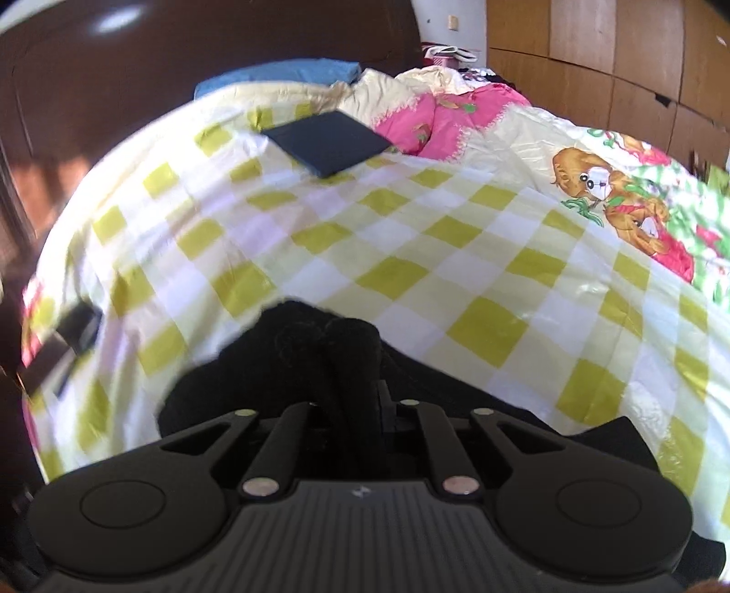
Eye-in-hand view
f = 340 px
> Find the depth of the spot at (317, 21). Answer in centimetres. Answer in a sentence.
The camera's distance to the spot at (317, 21) comes out to 71 centimeters.
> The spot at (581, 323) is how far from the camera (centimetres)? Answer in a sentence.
The camera's distance to the spot at (581, 323) comes out to 26 centimeters.
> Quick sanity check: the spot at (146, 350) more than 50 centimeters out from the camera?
no
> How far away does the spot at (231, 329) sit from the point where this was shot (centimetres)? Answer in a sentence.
Measured from the camera, the spot at (231, 329) is 29 centimeters away.
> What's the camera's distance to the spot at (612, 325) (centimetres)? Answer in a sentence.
The distance from the camera to the spot at (612, 325) is 25 centimeters.
